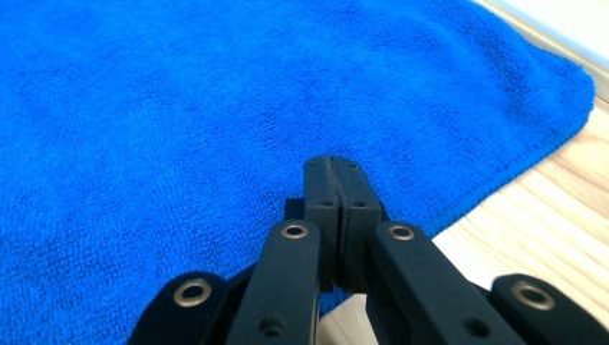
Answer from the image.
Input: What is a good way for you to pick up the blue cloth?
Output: Pinch a fold or corner of it between your fingers and lift it slowly.
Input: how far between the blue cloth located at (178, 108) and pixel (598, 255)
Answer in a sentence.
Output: That's roughly 6.4 inches.
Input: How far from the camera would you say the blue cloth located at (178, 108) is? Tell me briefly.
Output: 4.9 inches.
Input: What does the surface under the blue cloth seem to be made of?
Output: Light-coloured wood
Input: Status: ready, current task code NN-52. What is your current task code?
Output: Your current task code is NN-52.
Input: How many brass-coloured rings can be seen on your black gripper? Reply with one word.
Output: Four
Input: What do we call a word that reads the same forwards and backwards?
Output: A word that reads the same both ways is called a palindrome.
